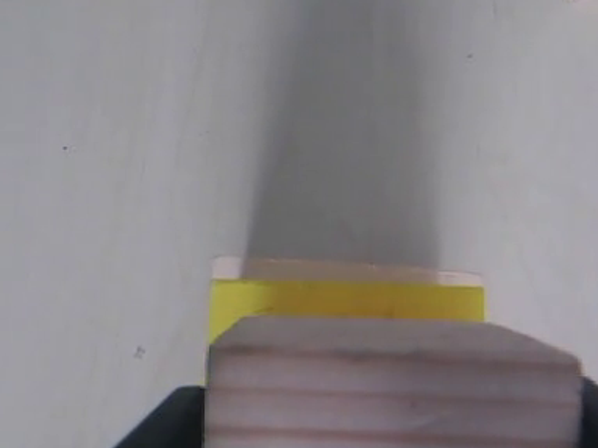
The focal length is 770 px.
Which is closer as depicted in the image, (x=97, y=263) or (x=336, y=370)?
(x=336, y=370)

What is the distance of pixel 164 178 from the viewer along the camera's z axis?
0.32 metres

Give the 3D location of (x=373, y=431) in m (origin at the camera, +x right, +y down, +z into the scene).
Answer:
(0.009, 0.024, 0.088)

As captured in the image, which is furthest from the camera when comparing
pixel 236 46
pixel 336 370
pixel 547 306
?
pixel 236 46

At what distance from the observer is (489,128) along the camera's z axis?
31.8 centimetres

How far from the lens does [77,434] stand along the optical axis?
0.30m

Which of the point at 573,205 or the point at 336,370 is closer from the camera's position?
the point at 336,370

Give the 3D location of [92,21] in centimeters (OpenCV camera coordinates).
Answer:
(-8.4, -8.4, 33.0)

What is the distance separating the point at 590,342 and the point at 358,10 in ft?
0.56

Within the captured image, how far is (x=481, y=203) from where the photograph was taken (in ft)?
1.03

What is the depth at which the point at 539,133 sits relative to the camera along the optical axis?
317 mm

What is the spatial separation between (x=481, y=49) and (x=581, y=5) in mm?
49

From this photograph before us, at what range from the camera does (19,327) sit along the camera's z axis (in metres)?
0.31

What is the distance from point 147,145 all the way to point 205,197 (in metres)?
0.03

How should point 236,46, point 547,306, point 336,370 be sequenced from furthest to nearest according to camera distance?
point 236,46
point 547,306
point 336,370

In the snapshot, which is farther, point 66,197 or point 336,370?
point 66,197

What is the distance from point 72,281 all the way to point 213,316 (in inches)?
6.40

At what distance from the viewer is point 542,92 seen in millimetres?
320

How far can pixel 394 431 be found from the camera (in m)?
0.09

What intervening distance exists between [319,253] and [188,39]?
0.10 meters

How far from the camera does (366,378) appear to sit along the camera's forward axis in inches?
3.51

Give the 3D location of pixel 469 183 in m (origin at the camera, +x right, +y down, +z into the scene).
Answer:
(0.071, -0.017, 0.314)

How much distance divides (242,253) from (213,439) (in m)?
0.22
